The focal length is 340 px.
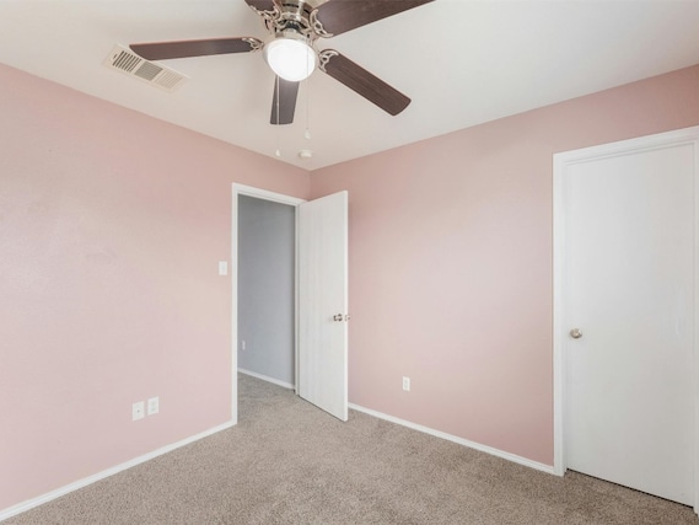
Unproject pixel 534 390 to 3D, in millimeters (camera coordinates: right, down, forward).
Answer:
(1224, 841, 2187)

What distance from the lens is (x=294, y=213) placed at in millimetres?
3738

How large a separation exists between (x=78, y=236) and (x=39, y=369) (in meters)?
0.77

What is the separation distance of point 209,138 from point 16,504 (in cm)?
252

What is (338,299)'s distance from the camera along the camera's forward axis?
2.99 meters

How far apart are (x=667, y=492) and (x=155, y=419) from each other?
126 inches

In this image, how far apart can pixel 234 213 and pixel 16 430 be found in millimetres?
1838

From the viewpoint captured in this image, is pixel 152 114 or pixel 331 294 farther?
pixel 331 294

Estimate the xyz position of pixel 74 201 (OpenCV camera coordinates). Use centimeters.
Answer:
(-165, -37, 211)

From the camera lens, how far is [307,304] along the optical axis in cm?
333

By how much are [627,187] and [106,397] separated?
343 cm

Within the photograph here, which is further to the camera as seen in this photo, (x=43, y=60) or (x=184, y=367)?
(x=184, y=367)

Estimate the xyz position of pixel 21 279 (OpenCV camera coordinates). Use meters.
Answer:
(-1.78, 0.09, 1.93)

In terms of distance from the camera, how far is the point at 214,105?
2.25 m

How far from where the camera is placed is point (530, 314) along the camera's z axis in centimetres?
220

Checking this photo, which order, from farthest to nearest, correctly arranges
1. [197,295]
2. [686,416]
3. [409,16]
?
[197,295], [686,416], [409,16]

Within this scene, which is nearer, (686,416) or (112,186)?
(686,416)

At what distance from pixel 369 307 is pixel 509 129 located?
181 centimetres

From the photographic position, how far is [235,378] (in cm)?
290

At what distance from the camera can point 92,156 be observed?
2179 millimetres

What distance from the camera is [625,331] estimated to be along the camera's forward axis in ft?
6.36

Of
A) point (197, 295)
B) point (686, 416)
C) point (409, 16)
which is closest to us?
point (409, 16)

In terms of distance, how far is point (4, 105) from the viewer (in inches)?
73.7
